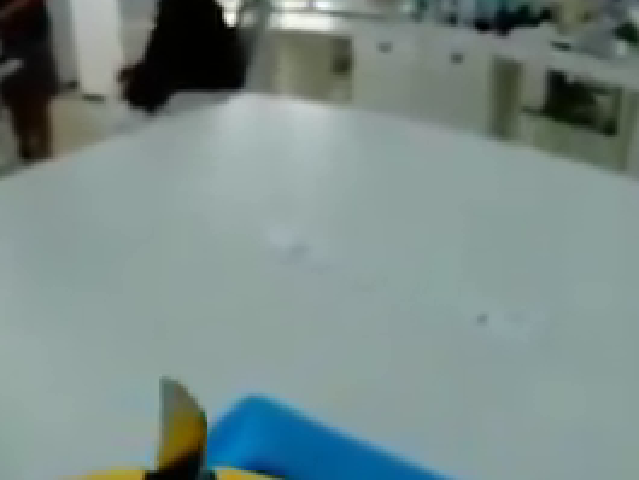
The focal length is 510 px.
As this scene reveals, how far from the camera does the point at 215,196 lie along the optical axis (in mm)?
637

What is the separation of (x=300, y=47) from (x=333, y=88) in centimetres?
41.7

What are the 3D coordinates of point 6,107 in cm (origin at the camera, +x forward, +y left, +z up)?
(190.4, 136.5, 59.7)

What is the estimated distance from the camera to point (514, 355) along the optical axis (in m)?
0.408

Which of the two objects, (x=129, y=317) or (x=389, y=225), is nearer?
(x=129, y=317)

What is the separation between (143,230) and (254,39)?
135.7 cm

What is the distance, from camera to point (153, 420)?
12.62 inches

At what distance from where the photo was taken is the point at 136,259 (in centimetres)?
49.5

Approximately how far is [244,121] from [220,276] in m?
0.518

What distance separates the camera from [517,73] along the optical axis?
9.005 feet

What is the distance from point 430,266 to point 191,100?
51.78 inches

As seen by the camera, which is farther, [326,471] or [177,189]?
[177,189]

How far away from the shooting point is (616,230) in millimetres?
628

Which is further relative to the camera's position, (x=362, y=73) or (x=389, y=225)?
(x=362, y=73)

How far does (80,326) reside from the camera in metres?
0.394

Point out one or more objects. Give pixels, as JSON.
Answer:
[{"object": "tweezers", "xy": [182, 435]}]

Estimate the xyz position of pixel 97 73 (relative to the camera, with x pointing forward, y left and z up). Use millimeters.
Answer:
(3525, 1665, 1298)

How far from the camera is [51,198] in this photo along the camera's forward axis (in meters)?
0.604
